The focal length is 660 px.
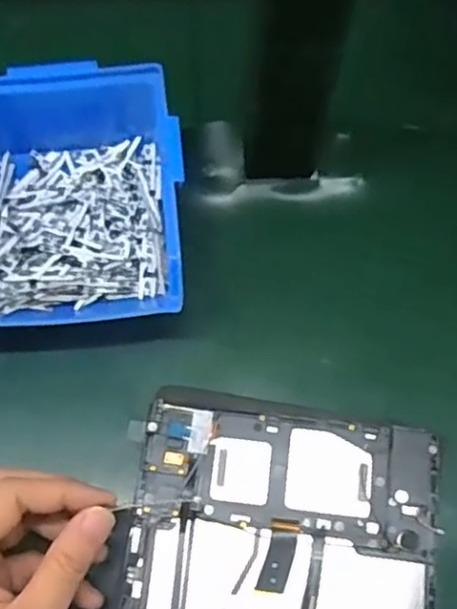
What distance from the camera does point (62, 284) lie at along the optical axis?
1.236ft

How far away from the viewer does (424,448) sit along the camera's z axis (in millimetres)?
336

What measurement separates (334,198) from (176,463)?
194 millimetres

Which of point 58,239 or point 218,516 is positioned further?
point 58,239

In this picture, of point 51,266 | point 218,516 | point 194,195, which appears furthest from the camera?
point 194,195

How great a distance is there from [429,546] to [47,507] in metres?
0.186

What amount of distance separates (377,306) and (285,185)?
95 millimetres

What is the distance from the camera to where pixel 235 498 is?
0.326m

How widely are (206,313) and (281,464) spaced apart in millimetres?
108

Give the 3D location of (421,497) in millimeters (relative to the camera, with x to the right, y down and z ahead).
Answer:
(96, 97, 326)

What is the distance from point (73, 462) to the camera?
0.415 m

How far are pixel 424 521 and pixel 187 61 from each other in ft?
1.095

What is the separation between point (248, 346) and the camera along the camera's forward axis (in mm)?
392

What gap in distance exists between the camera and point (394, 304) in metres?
0.396

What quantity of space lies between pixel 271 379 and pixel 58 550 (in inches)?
6.19

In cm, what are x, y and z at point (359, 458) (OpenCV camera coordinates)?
(6.7, 8.0, 33.6)

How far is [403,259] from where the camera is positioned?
40.7 cm

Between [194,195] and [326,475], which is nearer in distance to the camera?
[326,475]

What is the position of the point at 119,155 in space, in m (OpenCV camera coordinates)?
(-0.068, -0.090, 0.423)

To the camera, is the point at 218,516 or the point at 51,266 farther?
the point at 51,266

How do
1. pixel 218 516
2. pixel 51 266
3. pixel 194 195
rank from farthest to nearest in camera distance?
pixel 194 195 → pixel 51 266 → pixel 218 516

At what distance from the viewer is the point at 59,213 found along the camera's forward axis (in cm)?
40.4

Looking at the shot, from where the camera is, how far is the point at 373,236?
41.3cm
